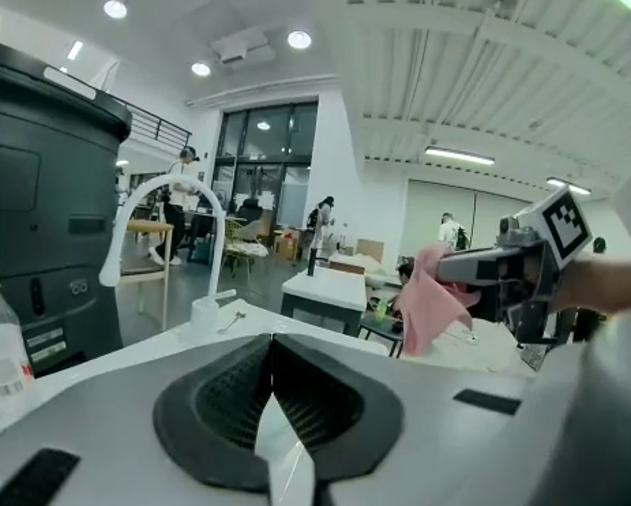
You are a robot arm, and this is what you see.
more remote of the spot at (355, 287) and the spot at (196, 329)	the spot at (355, 287)
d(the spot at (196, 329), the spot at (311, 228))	4.8m
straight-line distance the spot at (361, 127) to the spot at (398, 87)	1.0m
